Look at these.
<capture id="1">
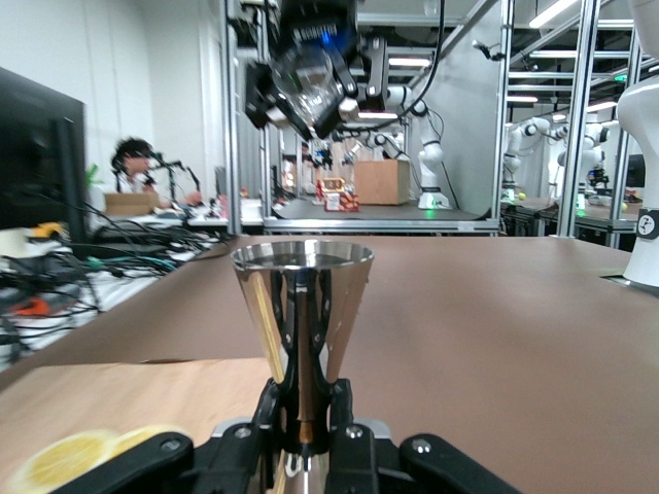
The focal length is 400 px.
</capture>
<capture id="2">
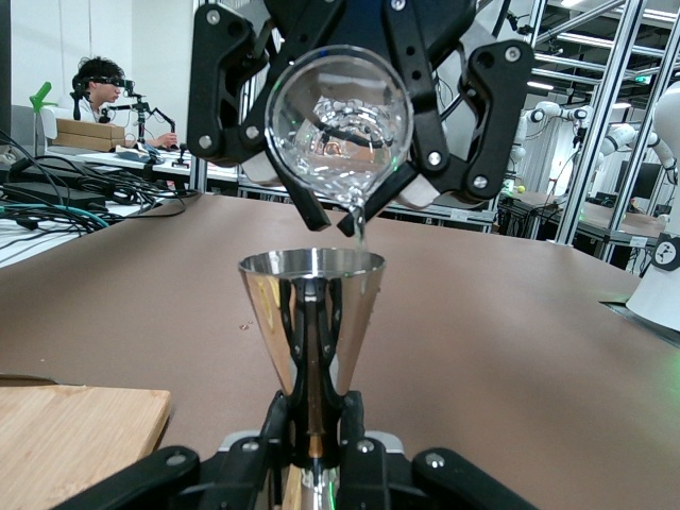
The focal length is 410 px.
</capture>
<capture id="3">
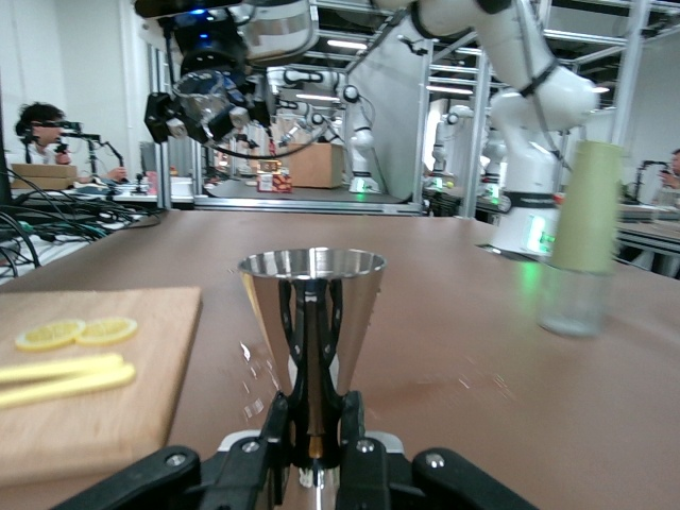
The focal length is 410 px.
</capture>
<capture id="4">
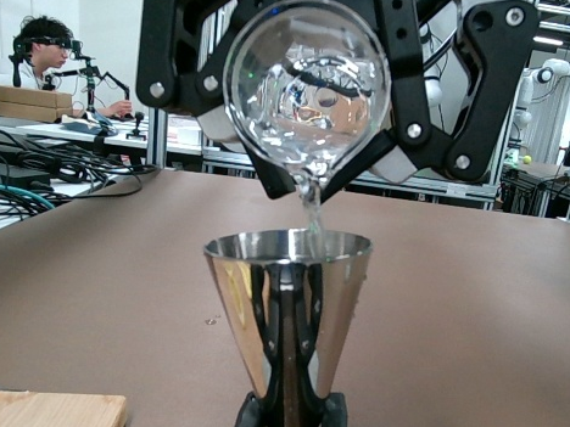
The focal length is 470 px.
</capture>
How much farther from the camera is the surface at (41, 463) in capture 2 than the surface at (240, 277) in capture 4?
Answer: 112 mm.
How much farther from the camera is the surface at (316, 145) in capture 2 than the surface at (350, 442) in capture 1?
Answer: 57 mm.
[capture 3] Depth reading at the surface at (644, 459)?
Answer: 290 mm.
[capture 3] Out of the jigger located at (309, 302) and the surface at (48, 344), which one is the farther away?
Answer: The surface at (48, 344).
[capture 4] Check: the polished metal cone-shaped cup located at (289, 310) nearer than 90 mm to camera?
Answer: No.
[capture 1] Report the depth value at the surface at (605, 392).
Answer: 384 mm.
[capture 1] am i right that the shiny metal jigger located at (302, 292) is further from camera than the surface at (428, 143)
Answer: No.
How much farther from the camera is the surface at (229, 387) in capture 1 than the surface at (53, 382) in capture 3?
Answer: 50 mm.
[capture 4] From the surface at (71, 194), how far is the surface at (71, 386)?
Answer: 654 mm.
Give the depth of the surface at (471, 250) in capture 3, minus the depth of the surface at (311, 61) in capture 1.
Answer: 669 mm.
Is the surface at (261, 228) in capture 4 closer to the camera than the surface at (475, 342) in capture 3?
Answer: No.
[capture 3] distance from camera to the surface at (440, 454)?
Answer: 110 mm.
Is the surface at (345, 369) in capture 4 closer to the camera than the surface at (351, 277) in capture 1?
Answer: No.
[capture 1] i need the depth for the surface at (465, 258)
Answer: 1036 mm.
